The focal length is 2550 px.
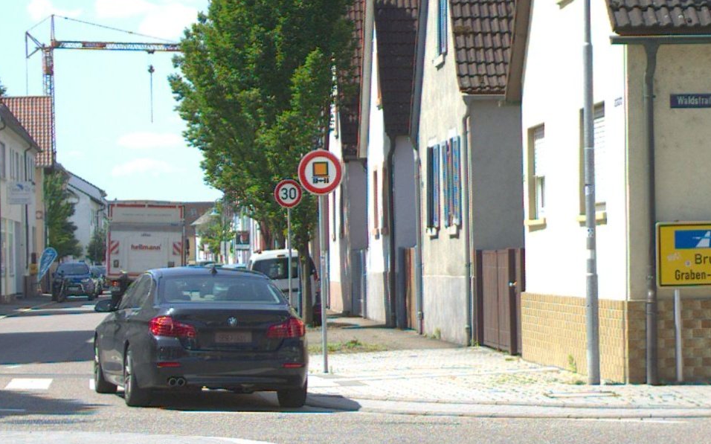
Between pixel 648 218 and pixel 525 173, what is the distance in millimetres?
13575

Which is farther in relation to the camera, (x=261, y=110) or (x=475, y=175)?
(x=261, y=110)

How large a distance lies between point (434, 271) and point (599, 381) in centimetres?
2431

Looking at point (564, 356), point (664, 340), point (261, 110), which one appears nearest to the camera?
point (664, 340)

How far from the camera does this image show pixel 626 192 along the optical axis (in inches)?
1143

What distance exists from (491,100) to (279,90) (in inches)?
543

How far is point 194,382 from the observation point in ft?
83.2

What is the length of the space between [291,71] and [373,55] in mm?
1852

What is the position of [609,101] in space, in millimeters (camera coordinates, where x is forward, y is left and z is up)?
(27706, -2758, 1295)

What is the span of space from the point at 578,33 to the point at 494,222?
9103mm

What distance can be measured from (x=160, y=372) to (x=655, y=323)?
548 cm

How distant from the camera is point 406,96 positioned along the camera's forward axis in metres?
54.8

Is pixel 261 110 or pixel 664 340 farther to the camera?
pixel 261 110

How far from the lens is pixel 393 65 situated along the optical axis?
6000cm

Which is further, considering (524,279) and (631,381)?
(524,279)

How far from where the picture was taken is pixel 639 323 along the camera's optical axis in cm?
2795

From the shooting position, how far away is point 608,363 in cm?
2765

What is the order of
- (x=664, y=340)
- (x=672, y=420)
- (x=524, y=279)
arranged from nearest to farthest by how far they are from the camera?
(x=672, y=420)
(x=664, y=340)
(x=524, y=279)

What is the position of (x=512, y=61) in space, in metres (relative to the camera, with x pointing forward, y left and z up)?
(41.82, -2.57, 2.61)

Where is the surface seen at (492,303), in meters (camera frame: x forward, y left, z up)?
(41.43, -2.23, -1.32)

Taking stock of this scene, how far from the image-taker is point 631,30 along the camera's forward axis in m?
28.9

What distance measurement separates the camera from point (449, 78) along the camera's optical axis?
4755 centimetres

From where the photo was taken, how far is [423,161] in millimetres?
54355
